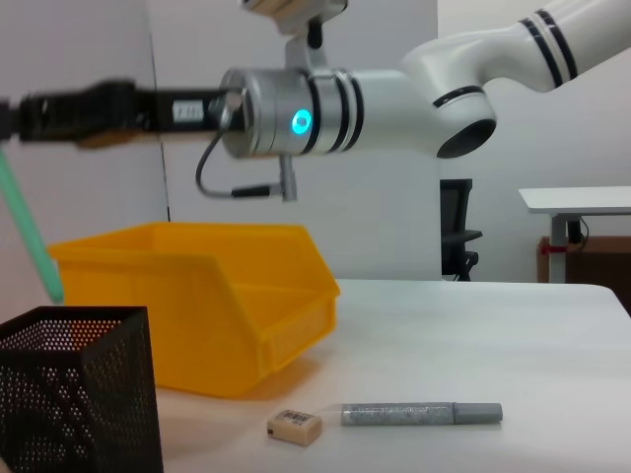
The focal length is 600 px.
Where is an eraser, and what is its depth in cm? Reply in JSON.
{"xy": [294, 426], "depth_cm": 40.4}
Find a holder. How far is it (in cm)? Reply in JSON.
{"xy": [74, 395], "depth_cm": 29.3}
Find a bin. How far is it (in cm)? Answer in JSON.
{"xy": [197, 296], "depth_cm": 45.4}
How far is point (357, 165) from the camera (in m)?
0.824
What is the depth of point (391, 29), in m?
0.777
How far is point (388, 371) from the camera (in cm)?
51.7
